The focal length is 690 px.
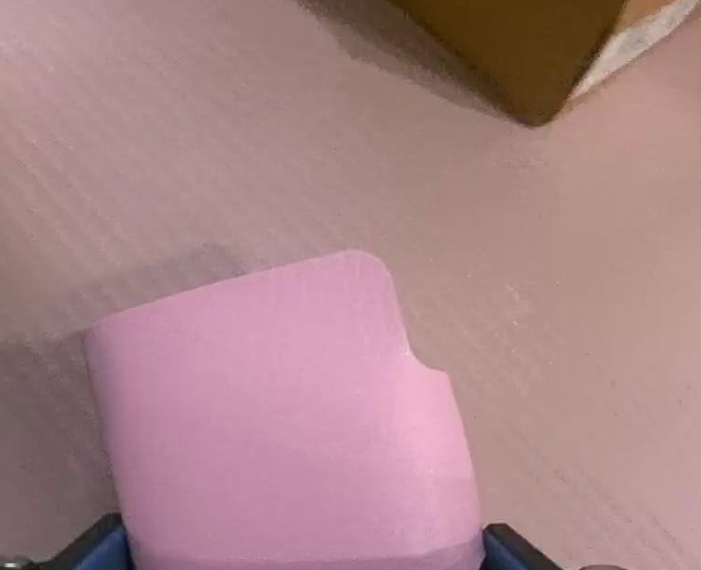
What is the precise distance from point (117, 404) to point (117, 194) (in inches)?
3.60

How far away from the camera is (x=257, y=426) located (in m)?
0.11

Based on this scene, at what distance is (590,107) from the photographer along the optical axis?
0.22m

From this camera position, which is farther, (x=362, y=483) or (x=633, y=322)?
(x=633, y=322)

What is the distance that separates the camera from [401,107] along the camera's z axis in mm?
212

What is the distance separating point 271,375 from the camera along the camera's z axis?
116 millimetres

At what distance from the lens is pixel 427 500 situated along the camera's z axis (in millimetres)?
114

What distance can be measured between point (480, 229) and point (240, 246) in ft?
0.23

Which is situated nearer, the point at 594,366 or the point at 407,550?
the point at 407,550

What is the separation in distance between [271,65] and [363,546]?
156mm

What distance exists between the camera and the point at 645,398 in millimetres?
187

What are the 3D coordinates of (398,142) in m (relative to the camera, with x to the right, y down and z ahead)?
(0.014, -0.044, 0.207)

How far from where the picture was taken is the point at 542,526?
6.74 inches

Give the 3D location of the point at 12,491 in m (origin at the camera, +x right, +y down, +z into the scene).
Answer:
(-0.089, 0.052, 0.159)

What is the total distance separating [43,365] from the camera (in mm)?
172

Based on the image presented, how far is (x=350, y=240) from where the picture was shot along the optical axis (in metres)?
0.19

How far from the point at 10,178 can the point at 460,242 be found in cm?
13.5

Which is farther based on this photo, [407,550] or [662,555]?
[662,555]

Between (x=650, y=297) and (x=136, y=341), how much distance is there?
15.4 cm

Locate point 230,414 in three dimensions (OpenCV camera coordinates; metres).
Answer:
(-0.020, 0.022, 0.114)

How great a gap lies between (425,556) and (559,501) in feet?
0.25
